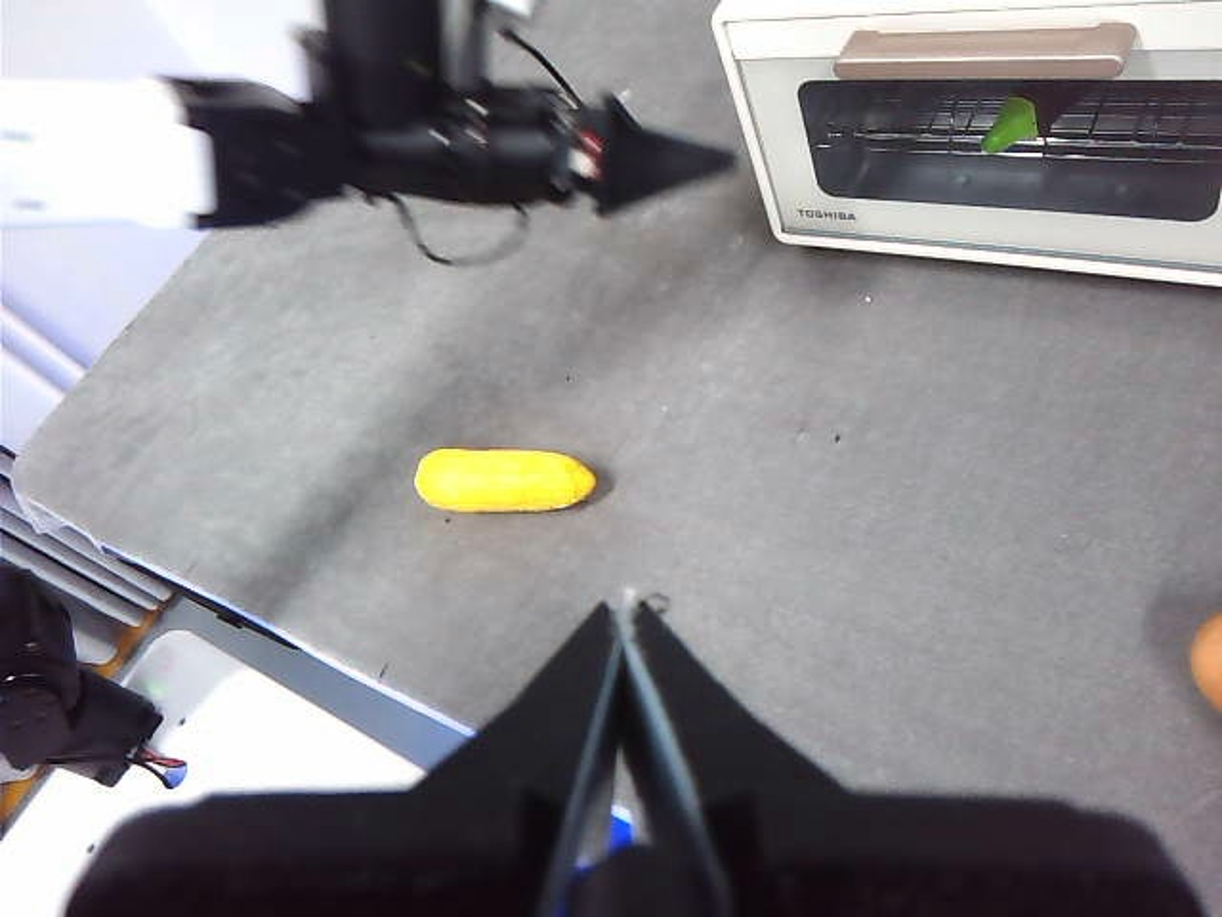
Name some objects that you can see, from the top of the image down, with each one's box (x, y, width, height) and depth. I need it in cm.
- white toaster oven: [712, 0, 510, 287]; 44.8 cm
- green plastic object: [981, 96, 58, 59]; 45.9 cm
- yellow toy corn: [414, 449, 182, 63]; 57.9 cm

